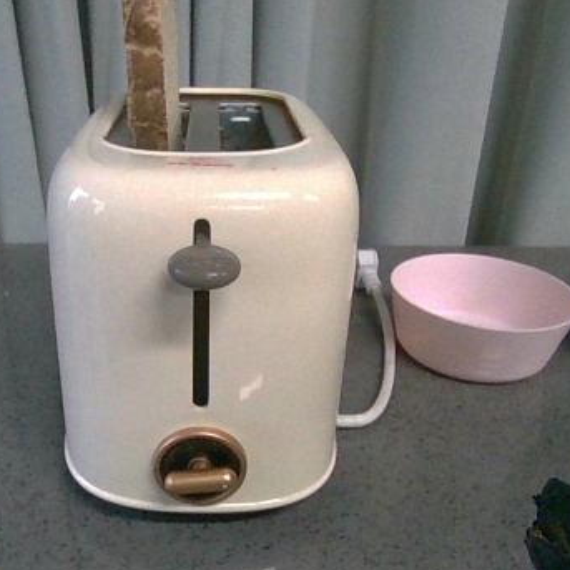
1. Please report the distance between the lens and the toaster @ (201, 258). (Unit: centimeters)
22.1 cm.
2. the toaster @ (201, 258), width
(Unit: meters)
0.118 m.
